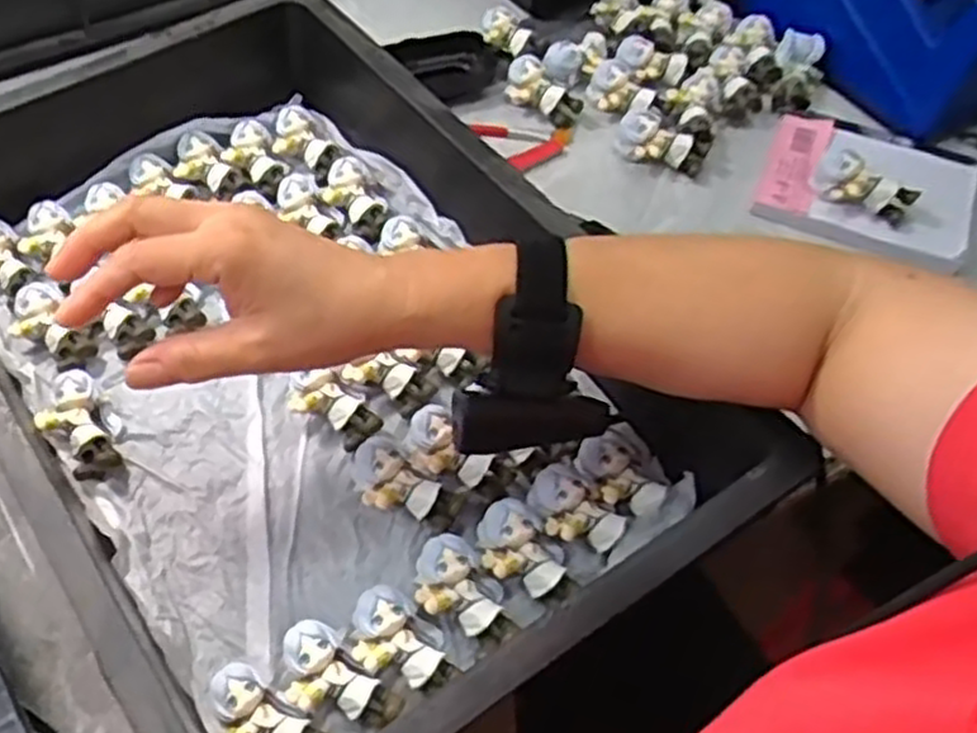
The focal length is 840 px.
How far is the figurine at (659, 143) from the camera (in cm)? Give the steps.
Edges: (616, 140), (714, 140)
Actual span ≈ 7.0 cm
Apparent span = 714 − 616 = 98 px
Depth = focal length × actual span ÷ apparent span = 840 × 7.0 ÷ 98 = 60.0 cm
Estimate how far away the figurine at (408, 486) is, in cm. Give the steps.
Edges: (353, 452), (450, 525)
Actual span ≈ 6.5 cm
Apparent span = √((450 − 353)² + (525 − 452)²) = 121 px
Depth = focal length × actual span ÷ apparent span = 840 × 6.5 ÷ 121 = 45.1 cm
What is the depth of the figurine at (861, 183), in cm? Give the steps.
Edges: (819, 164), (907, 216)
Actual span ≈ 6.8 cm
Apparent span = √((907 − 819)² + (216 − 164)²) = 102 px
Depth = focal length × actual span ÷ apparent span = 840 × 6.8 ÷ 102 = 56.0 cm
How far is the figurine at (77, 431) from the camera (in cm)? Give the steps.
Edges: (59, 373), (102, 480)
Actual span ≈ 6.5 cm
Apparent span = √((102 − 59)² + (480 − 373)²) = 115 px
Depth = focal length × actual span ÷ apparent span = 840 × 6.5 ÷ 115 = 47.5 cm
